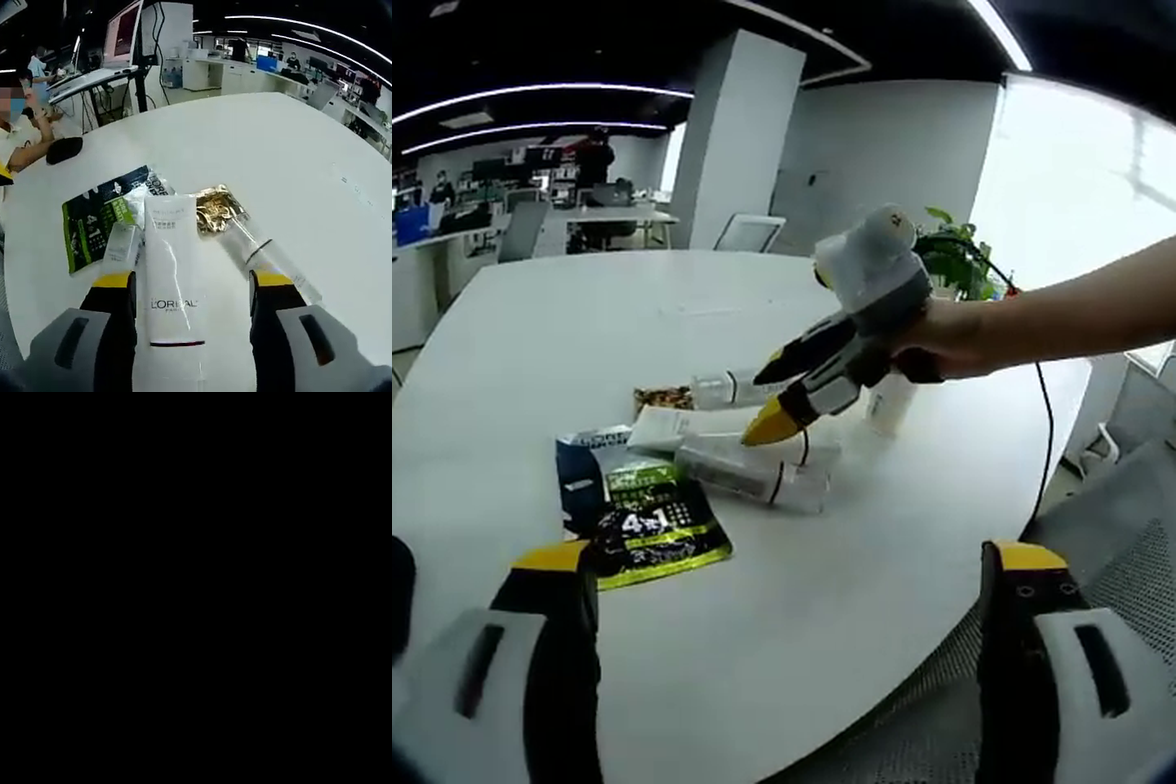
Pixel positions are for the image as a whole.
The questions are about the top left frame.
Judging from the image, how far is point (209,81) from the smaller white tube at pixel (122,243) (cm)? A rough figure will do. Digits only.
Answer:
391
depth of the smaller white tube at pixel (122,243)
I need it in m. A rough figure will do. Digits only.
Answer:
0.14
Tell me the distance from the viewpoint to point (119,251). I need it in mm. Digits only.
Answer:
133
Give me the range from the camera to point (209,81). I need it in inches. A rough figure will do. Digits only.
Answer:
122
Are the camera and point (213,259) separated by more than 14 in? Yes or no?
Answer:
No.
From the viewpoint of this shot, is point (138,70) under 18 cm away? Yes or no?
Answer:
No.
